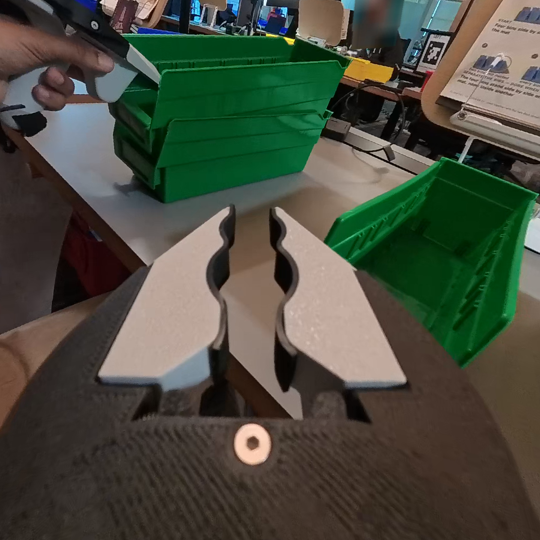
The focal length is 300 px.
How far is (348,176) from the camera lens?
1.767 ft

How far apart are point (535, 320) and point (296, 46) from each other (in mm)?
459

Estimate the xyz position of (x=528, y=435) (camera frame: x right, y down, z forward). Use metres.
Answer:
(0.180, 0.112, 0.240)

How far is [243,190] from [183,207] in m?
0.098

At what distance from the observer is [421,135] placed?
6.597ft

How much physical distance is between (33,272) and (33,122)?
1.967ft

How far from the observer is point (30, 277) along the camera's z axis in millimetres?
706

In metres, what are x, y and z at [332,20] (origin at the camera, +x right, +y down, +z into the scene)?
(0.379, -1.551, 1.707)

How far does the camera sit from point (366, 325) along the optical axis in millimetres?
79

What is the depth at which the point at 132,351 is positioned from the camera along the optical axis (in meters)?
0.070

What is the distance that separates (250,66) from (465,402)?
1.055ft

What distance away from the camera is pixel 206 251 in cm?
10.0

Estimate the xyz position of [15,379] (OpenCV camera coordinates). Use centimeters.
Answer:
(-21.6, 8.9, 25.5)

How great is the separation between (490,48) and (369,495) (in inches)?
23.52

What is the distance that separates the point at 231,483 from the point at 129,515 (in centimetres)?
1.5

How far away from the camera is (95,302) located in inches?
14.48

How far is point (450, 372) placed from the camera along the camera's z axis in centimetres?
7.1

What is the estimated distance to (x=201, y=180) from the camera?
1.149 feet
